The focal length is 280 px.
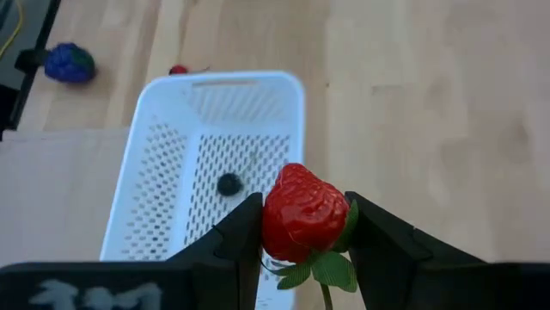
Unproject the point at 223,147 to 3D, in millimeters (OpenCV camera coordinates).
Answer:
(-63, -12, 327)

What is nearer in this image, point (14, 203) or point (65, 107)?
point (14, 203)

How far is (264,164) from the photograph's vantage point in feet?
1.024

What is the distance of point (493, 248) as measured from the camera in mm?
249

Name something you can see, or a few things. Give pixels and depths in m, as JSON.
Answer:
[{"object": "red strawberry", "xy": [301, 209], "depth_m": 0.097}, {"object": "dark round berry", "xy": [229, 184], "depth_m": 0.301}]

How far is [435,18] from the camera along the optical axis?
1.117 ft

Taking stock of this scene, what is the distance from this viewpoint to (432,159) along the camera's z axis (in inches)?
11.22

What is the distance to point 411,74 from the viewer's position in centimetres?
32.1

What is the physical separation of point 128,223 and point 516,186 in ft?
1.195

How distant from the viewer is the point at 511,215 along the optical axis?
255 mm

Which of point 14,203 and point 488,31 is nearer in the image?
point 488,31

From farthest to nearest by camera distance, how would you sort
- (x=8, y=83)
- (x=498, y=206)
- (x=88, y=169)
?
(x=8, y=83)
(x=88, y=169)
(x=498, y=206)

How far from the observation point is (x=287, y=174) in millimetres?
111

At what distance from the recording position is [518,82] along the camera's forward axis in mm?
295

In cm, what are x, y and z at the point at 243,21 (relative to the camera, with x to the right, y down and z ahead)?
(-4.7, -19.7, 39.7)

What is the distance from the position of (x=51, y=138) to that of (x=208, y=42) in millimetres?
260

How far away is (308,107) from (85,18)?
430 mm
